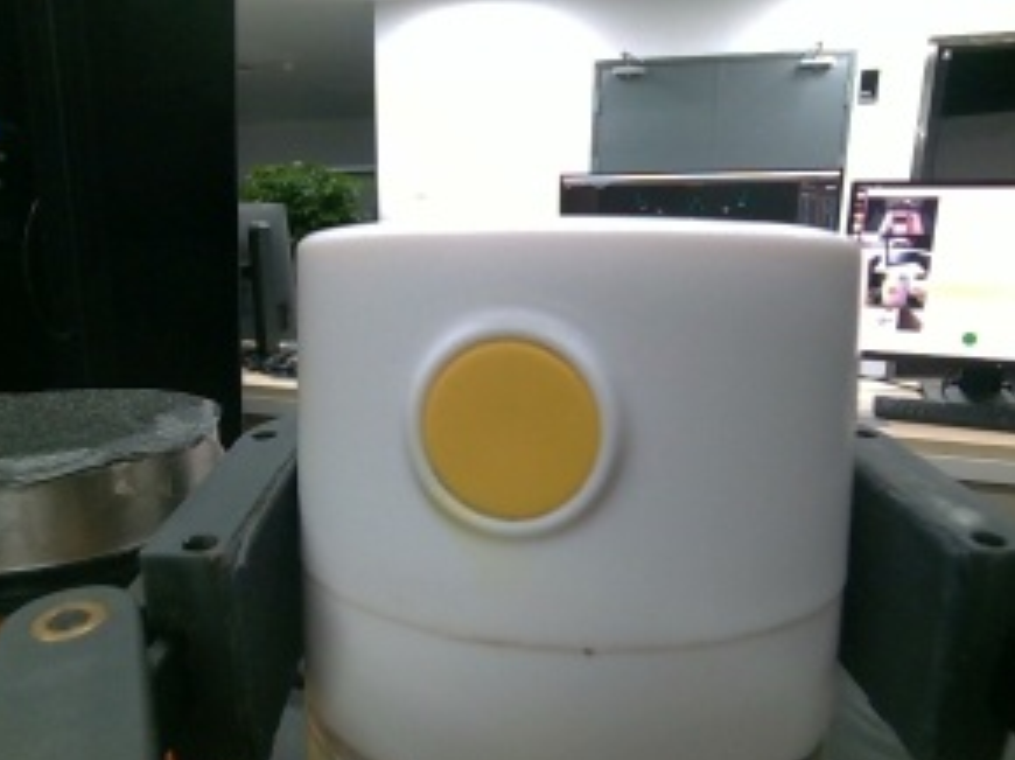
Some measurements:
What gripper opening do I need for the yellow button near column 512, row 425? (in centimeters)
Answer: 1.4
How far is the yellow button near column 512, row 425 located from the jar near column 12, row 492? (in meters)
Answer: 0.088
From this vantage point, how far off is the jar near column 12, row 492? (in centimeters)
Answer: 11.0
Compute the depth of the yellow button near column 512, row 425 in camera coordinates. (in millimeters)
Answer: 61
